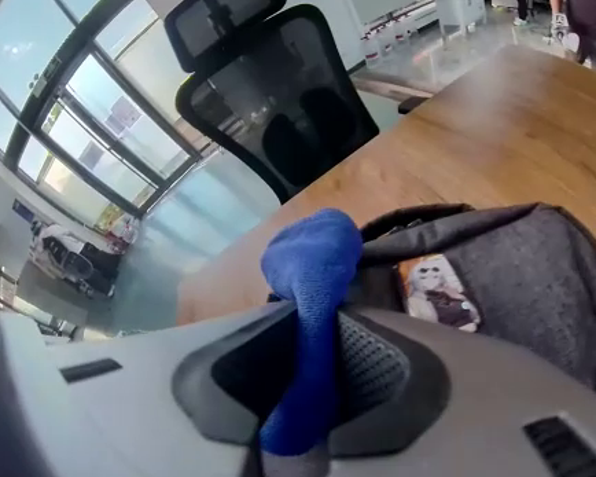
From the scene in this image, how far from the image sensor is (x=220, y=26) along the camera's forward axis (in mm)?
384

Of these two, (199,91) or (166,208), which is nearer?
(199,91)

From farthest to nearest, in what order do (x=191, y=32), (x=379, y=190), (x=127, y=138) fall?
(x=127, y=138), (x=191, y=32), (x=379, y=190)

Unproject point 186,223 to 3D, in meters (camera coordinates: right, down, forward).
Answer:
(-1.468, -0.162, 2.569)

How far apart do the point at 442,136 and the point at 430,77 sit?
103.19 inches

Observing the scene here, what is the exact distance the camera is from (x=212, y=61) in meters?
0.431

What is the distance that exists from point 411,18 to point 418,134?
13.528 ft

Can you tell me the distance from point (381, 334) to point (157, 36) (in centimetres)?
363.7

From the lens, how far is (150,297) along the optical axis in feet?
7.502

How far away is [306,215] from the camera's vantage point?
32.3cm

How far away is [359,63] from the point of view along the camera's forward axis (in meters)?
2.555

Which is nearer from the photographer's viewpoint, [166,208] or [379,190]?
[379,190]

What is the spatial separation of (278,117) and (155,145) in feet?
10.533

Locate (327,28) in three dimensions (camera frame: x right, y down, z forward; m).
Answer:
(0.084, -0.648, 0.441)

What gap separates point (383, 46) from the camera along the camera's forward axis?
7.358ft

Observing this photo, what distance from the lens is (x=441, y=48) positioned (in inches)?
72.29

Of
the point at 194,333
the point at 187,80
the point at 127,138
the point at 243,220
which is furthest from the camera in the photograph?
the point at 127,138

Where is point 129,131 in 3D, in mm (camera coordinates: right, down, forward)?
(-2572, -1479, 2385)

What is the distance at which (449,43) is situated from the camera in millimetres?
1800

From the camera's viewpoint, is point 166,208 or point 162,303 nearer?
point 162,303

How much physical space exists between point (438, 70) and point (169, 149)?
4.023 meters

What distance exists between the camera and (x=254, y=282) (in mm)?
318

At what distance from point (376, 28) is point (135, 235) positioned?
212.21 inches
